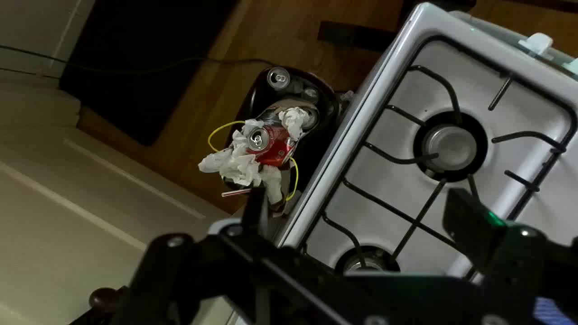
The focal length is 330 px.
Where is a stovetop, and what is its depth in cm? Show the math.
Pixel: (452, 73)
Opposite edges: (348, 119), (555, 227)
Apparent size = sqrt((555 - 348)^2 + (227 - 119)^2) = 233 px
Physical size ≈ 31.2 cm
Depth = focal length * physical size / apparent size = 330 * 31.2 / 233 = 44.2 cm
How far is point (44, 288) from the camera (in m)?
0.644
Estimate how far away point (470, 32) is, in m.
0.422
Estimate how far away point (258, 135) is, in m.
0.714
